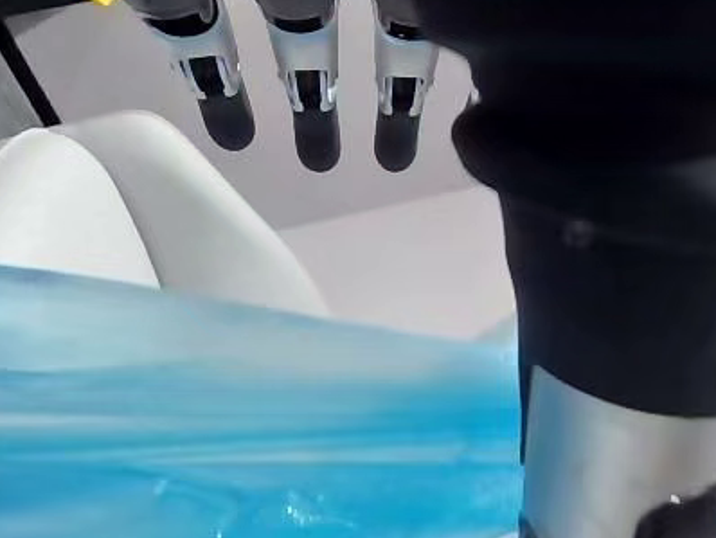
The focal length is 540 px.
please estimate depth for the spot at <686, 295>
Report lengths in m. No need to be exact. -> 0.06 metres.
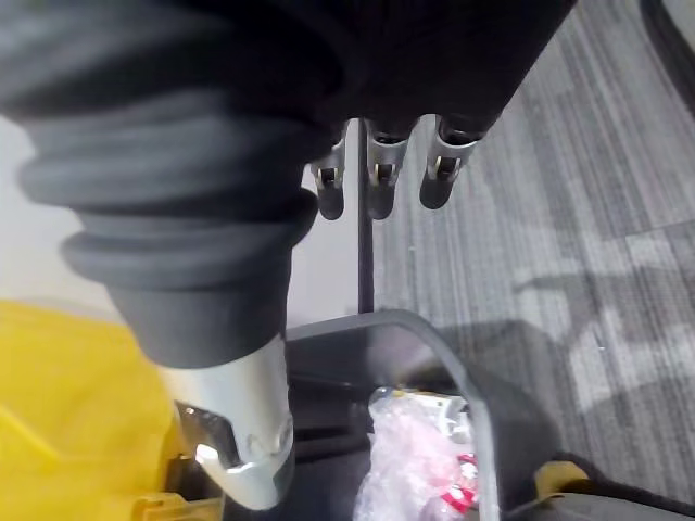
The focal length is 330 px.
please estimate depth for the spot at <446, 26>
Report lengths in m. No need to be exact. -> 0.06 metres.
